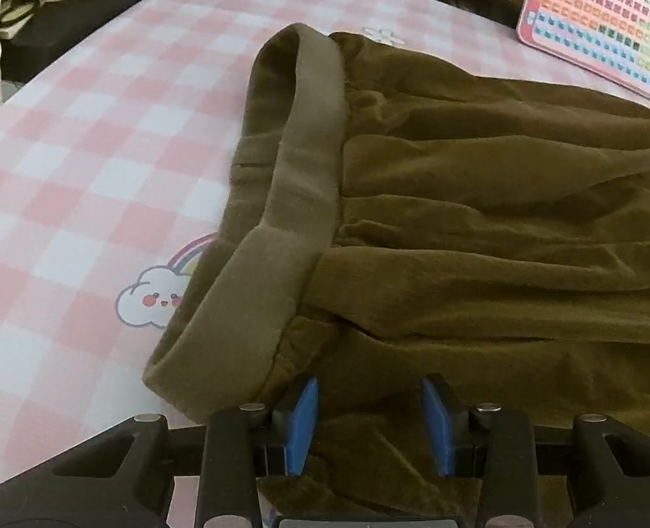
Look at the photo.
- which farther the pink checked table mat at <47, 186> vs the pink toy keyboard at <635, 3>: the pink toy keyboard
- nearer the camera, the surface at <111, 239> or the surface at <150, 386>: the surface at <150, 386>
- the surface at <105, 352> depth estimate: 6.5 inches
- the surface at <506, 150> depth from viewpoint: 9.2 inches
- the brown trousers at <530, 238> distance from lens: 8.8 inches
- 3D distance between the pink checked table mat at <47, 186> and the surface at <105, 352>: 3.9 inches
